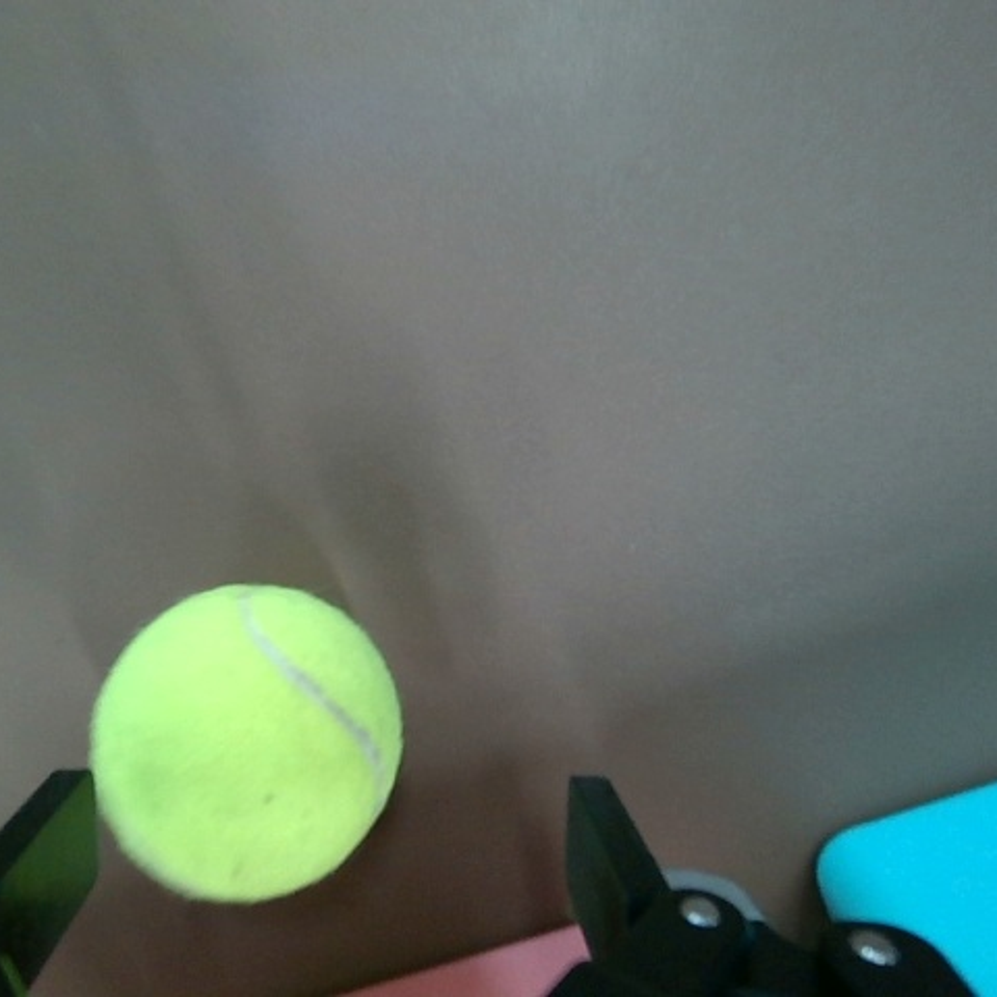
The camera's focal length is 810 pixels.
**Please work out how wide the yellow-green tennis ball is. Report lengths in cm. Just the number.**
6.6

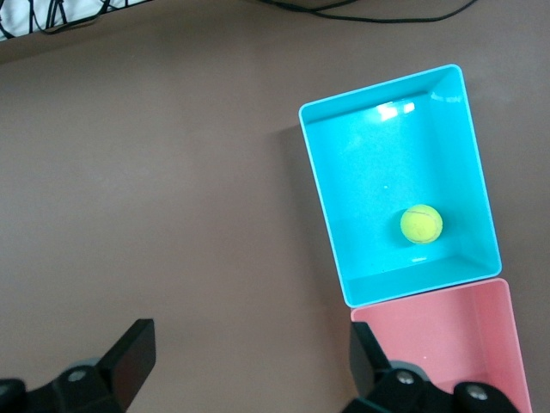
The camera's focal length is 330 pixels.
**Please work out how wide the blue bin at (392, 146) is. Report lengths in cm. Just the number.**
25.1

